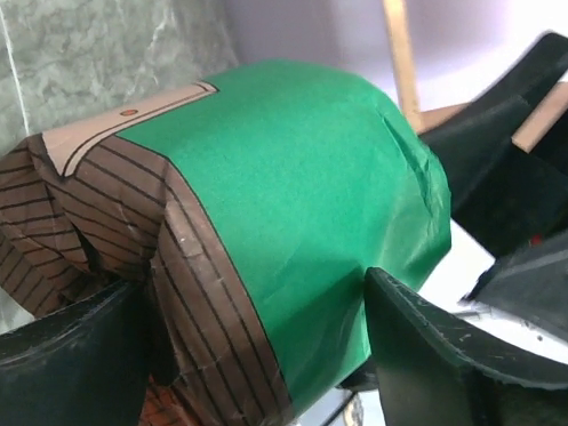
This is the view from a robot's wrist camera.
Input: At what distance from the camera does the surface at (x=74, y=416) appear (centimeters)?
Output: Approximately 8.4 centimeters.
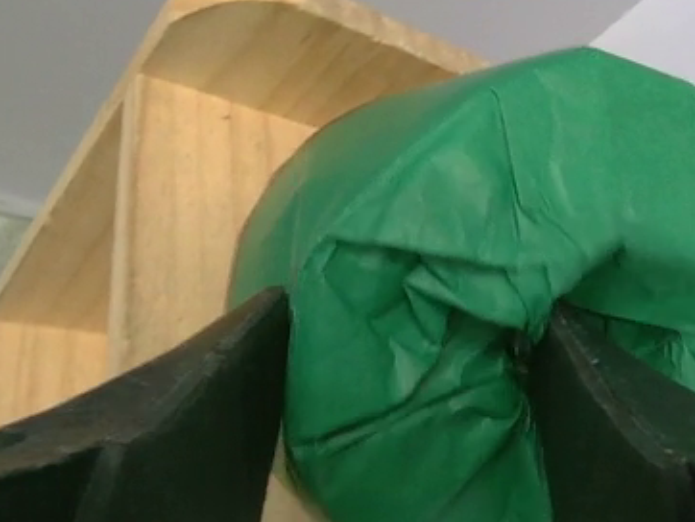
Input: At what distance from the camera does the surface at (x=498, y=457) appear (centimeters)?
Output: Approximately 12.6 centimeters.
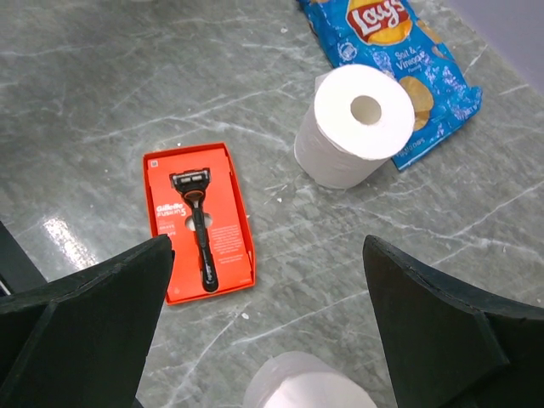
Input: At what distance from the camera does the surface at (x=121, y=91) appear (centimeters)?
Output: Approximately 42.1 centimeters.
